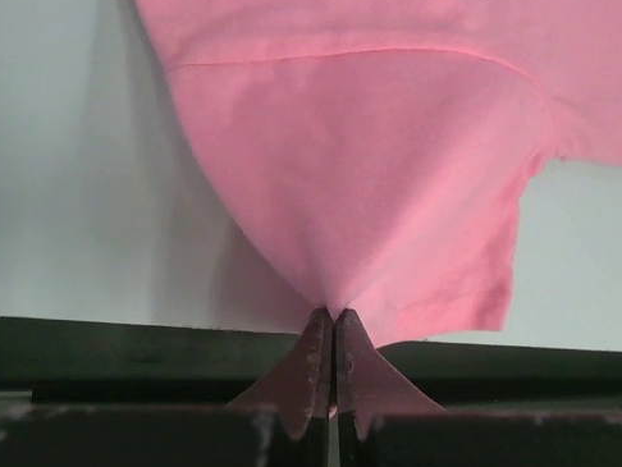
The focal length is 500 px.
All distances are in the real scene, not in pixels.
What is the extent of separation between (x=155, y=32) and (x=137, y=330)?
4.49 inches

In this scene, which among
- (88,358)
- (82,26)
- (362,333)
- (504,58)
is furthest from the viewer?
(504,58)

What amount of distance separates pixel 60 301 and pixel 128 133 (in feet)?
0.222

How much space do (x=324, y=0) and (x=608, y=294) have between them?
0.894ft

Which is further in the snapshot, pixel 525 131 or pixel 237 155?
pixel 525 131

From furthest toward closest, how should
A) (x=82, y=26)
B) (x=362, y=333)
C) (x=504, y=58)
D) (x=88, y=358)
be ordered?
(x=504, y=58) > (x=88, y=358) > (x=82, y=26) > (x=362, y=333)

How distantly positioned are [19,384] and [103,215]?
7.4 centimetres

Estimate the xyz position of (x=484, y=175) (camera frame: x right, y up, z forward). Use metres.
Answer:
(0.077, 0.026, 0.220)

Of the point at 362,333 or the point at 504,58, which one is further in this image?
the point at 504,58

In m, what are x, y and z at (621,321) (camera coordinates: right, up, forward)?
(0.223, -0.063, 0.342)

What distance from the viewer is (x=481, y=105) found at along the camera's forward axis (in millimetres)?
214

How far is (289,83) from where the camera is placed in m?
0.195

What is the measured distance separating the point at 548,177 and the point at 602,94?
0.174 ft

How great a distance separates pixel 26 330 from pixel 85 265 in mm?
33

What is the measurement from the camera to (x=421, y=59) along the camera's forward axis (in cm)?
21.0

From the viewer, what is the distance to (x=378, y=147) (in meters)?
0.192

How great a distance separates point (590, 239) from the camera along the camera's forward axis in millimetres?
307

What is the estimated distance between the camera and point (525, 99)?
237mm

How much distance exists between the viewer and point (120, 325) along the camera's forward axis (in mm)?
204

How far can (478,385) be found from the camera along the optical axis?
11.78 inches

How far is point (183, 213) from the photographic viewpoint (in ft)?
0.665

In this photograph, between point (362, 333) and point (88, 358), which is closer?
point (362, 333)

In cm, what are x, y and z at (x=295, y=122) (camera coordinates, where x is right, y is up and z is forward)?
(-0.6, 4.2, 19.3)
